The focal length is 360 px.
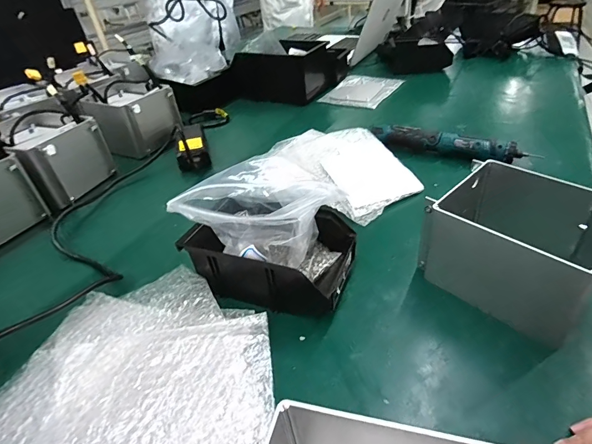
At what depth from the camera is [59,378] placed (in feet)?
1.11

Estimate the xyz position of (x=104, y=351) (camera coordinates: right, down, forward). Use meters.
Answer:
(-0.180, 0.123, 0.357)

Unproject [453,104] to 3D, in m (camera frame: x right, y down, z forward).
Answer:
(0.382, -0.285, 0.837)

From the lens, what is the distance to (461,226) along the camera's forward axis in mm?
335

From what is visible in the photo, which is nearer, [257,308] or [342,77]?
[257,308]

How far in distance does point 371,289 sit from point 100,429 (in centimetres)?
28.0

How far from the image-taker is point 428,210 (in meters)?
0.37

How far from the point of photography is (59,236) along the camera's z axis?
52.3 centimetres

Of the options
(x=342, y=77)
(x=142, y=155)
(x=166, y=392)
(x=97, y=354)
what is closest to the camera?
(x=166, y=392)

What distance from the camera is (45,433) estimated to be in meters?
0.30

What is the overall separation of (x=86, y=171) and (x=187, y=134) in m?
0.19

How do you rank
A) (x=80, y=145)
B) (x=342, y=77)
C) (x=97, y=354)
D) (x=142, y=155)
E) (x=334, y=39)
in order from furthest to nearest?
(x=334, y=39) > (x=342, y=77) > (x=142, y=155) > (x=80, y=145) > (x=97, y=354)

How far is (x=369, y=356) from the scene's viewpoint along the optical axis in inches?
13.55

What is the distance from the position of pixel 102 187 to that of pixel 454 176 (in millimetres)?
586

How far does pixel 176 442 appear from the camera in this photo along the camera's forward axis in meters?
0.29

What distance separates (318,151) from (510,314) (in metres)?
0.39

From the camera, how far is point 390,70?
1060 millimetres

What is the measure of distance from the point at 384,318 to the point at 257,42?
795 millimetres

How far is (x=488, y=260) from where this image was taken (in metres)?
0.33

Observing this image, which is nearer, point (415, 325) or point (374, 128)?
point (415, 325)

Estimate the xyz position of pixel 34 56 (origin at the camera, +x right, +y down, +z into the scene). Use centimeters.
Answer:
(-85.0, -54.4, 125.0)

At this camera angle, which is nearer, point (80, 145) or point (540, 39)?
point (80, 145)

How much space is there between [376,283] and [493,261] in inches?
5.26
